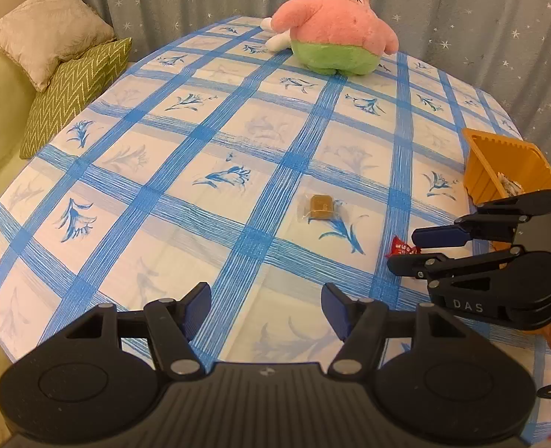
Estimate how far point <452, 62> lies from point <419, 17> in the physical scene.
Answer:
7.7 inches.
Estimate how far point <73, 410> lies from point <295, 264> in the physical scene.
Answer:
7.9 inches.
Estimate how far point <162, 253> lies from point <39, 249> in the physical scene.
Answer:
5.8 inches.
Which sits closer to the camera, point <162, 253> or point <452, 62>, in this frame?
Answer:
Point <162, 253>.
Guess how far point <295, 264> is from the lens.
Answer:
9.0 inches.
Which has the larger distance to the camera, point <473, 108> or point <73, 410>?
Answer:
Point <473, 108>.
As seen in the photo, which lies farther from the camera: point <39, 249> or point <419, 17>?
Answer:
Point <419, 17>.
